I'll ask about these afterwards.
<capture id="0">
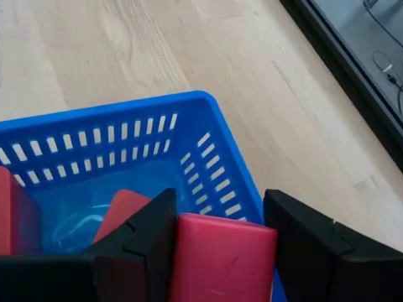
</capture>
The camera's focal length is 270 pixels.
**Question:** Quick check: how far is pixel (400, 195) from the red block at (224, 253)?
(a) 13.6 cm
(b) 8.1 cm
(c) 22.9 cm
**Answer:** c

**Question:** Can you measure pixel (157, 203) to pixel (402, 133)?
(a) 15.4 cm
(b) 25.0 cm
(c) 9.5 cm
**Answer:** b

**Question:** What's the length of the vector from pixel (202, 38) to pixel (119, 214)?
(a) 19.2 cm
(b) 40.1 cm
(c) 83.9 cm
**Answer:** a

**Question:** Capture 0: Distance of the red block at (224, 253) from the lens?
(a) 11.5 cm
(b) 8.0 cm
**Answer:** b

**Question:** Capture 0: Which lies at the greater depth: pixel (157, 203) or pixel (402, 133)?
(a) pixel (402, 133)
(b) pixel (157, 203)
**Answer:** a

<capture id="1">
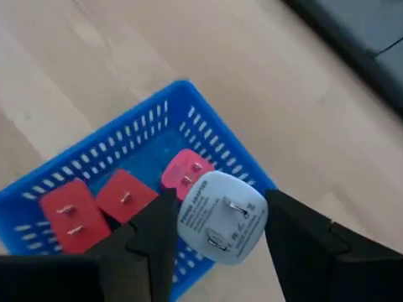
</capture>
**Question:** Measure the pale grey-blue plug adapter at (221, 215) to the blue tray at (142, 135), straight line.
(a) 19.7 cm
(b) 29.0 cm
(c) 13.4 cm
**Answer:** c

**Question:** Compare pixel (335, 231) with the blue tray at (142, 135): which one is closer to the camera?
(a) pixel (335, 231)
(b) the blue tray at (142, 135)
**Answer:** a

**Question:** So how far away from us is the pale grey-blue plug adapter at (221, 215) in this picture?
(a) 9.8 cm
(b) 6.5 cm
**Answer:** a

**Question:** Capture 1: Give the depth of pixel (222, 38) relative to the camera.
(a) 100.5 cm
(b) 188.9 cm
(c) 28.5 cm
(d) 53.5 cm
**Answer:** c

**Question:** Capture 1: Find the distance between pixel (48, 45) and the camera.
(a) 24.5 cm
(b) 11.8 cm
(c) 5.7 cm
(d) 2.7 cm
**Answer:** a

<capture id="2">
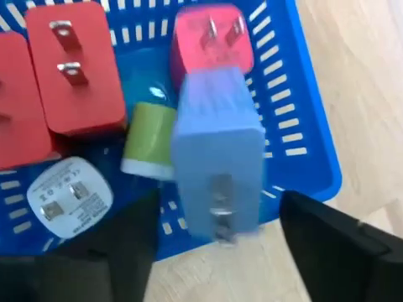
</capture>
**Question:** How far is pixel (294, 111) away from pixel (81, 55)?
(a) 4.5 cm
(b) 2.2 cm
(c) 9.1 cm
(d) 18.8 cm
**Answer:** c

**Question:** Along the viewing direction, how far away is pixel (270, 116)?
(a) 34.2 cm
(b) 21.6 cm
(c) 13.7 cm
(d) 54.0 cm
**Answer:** c

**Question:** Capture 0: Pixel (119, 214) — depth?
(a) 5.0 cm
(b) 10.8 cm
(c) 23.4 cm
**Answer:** b

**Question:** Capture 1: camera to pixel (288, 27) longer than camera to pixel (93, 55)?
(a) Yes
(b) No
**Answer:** a

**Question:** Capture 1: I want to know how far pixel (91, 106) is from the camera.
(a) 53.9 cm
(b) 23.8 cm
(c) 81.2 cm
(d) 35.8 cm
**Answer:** b

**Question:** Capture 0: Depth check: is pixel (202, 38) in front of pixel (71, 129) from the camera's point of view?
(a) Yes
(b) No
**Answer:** b

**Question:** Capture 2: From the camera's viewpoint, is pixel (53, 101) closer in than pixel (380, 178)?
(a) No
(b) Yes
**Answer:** b

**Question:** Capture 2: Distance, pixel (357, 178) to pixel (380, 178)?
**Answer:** 1.8 cm

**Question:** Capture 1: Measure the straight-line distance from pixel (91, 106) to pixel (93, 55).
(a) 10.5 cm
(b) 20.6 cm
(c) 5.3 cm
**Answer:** c

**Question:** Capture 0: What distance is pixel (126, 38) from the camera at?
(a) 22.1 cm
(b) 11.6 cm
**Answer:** a

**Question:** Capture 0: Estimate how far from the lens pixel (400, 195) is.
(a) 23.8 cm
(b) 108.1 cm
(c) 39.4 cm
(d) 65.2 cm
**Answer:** a

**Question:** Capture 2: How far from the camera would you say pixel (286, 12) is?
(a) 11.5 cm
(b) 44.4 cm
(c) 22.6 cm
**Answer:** a

